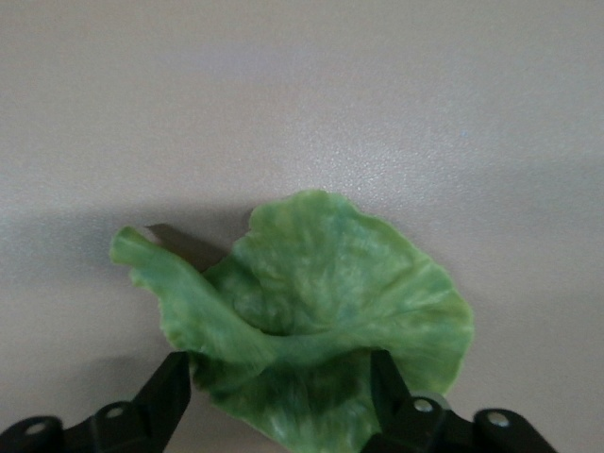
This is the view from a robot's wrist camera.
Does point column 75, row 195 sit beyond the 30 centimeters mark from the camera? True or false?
false

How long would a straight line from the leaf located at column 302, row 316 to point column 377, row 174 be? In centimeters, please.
6.6

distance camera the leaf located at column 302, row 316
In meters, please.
0.147

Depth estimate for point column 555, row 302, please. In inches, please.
6.1

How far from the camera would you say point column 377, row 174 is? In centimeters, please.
15.1

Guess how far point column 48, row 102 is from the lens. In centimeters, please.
14.7

